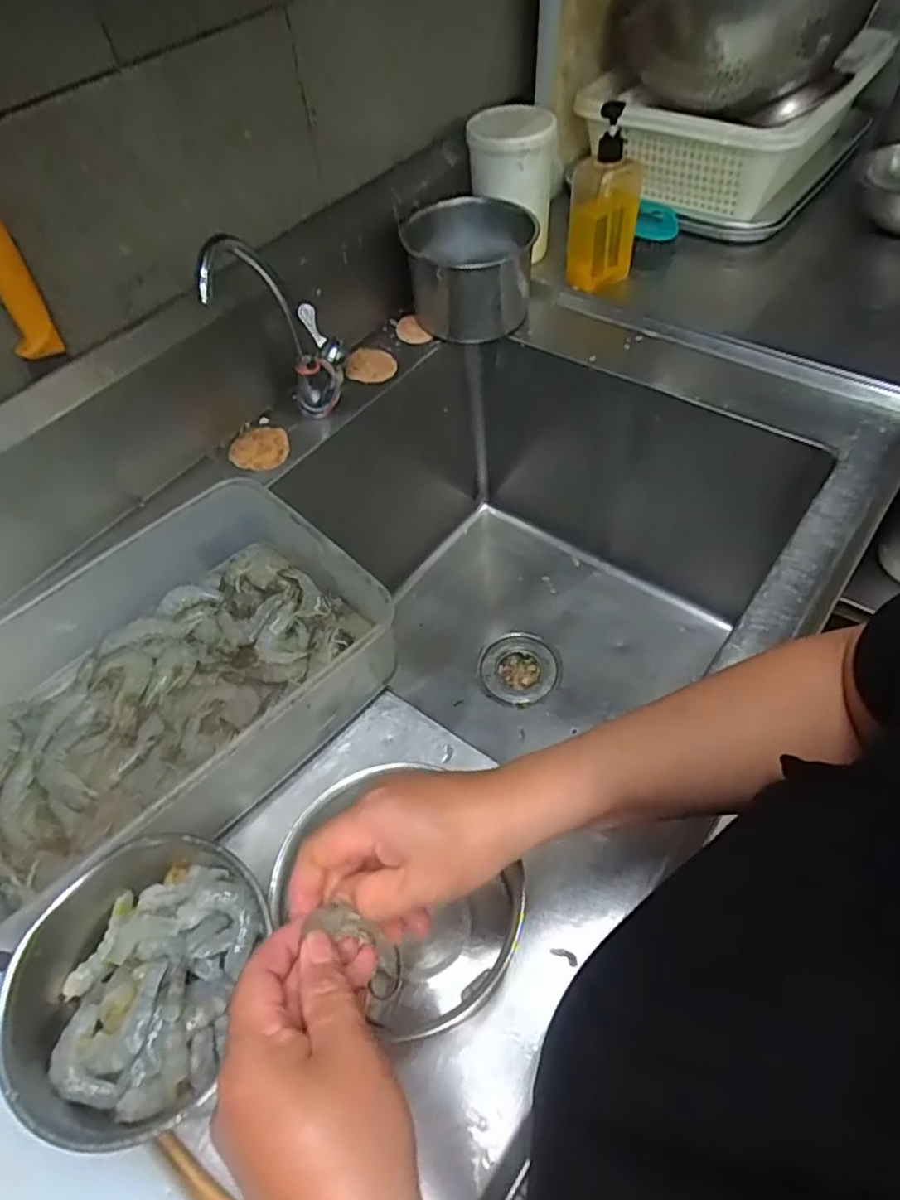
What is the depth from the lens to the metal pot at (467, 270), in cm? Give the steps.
Edge pixels: (467, 195), (467, 344)
Physical span across the view ≈ 20.1 cm
Span in pixels = 344 − 195 = 149 px
Focal length ≈ 660 px
Distance = focal length × physical span ÷ span in pixels = 660 × 20.1 ÷ 149 = 89.0 cm
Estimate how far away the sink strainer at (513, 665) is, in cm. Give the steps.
Edge pixels: (477, 669), (559, 669)
Physical span across the view ≈ 12.4 cm
Span in pixels = 559 − 477 = 82 px
Distance = focal length × physical span ÷ span in pixels = 660 × 12.4 ÷ 82 = 99.8 cm
